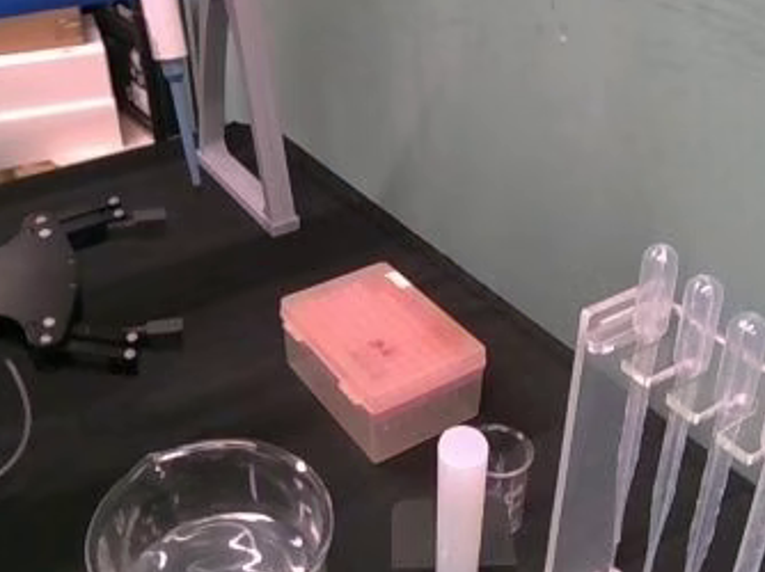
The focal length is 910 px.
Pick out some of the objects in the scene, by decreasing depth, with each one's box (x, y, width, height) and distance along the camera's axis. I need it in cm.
small clear glass cup: [476, 423, 58, 112], 49.4 cm
white micropipette: [616, 243, 62, 302], 33.7 cm

